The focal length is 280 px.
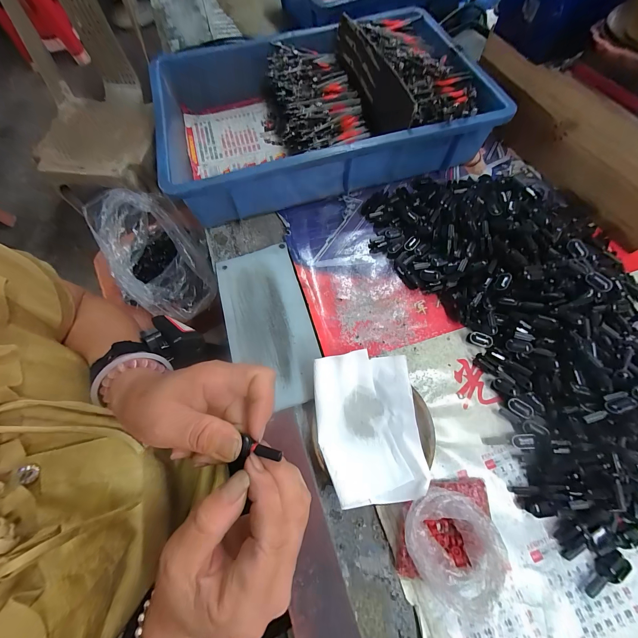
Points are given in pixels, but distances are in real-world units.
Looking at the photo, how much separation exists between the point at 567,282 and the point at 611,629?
28.3cm

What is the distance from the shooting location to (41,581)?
17.3 centimetres

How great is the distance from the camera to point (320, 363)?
0.875 feet

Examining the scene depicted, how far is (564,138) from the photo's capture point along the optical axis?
352 millimetres

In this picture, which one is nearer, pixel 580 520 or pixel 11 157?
pixel 580 520

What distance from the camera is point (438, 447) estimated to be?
266mm

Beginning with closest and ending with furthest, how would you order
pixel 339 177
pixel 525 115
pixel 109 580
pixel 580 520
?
pixel 109 580 → pixel 580 520 → pixel 339 177 → pixel 525 115

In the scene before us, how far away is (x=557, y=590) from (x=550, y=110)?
1.666 feet

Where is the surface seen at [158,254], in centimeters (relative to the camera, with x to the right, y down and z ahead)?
(-31.3, -12.6, 53.9)

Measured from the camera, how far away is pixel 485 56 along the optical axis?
1.313ft

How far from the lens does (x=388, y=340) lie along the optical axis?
0.308 m

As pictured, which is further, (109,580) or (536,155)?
(536,155)

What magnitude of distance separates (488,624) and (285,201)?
0.459 metres

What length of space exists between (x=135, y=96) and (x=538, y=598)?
4.827ft

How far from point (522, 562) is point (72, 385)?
1.325ft

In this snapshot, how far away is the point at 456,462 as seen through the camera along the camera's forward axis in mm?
261

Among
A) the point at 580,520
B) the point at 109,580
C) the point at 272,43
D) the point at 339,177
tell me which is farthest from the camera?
the point at 272,43

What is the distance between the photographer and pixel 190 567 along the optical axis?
14.5 cm

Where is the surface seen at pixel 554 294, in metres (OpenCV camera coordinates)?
(0.237, -0.024, 0.278)

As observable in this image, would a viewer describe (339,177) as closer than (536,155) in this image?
Yes

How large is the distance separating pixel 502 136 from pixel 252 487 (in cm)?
56.8

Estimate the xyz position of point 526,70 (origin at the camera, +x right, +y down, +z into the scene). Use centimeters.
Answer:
(26.3, -31.5, 35.0)

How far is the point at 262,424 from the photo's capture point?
179mm
